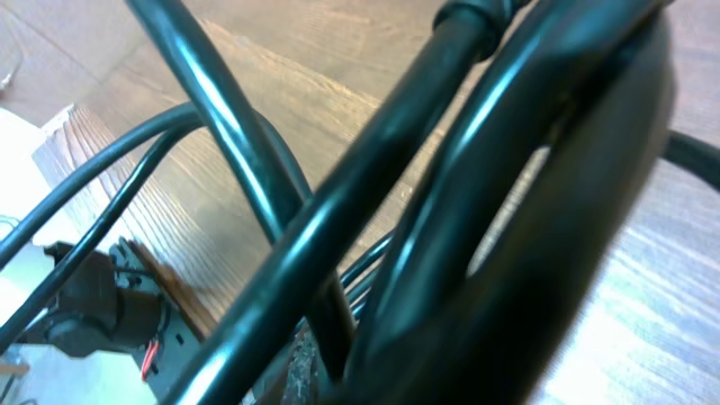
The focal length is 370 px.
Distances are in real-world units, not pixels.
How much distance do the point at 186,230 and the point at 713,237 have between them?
586 millimetres

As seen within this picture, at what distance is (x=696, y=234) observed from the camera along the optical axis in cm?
31.9

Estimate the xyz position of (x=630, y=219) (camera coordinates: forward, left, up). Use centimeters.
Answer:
(34.0, -25.8, -1.8)

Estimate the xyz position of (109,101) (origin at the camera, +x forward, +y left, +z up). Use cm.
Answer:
(72.7, 49.7, 19.9)

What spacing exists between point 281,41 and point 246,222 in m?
0.337

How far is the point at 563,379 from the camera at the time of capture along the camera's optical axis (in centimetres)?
30.6

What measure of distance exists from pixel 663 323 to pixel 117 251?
630 mm

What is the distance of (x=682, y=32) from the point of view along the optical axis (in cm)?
40.3

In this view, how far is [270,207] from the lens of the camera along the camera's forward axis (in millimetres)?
70

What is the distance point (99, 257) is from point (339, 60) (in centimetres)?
40.9

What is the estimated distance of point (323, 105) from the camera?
530 millimetres

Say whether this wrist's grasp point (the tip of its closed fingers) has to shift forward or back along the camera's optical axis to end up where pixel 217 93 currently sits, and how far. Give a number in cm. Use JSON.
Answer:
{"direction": "back", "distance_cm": 2.5}

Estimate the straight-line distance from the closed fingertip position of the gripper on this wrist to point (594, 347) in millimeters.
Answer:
308

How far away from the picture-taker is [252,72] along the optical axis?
0.615 m

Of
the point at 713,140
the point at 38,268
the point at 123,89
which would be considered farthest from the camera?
the point at 123,89

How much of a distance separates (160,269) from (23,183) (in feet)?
1.507

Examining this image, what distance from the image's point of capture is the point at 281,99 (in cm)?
56.3

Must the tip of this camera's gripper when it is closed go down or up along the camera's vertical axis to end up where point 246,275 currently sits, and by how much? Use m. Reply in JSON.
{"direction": "down", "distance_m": 0.057}

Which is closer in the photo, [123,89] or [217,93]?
[217,93]

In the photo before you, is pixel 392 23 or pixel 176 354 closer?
pixel 176 354

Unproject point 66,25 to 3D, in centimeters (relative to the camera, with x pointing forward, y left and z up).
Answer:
(69.7, 55.9, 33.9)

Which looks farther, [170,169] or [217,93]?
[170,169]

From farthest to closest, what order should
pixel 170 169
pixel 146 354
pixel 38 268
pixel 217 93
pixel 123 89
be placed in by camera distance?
pixel 123 89 > pixel 170 169 > pixel 146 354 > pixel 38 268 > pixel 217 93

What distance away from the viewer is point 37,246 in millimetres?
302

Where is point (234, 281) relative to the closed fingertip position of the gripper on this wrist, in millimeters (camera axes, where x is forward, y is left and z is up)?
(356, 151, -65)

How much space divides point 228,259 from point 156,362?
0.137 metres

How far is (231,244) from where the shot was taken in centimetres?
47.7
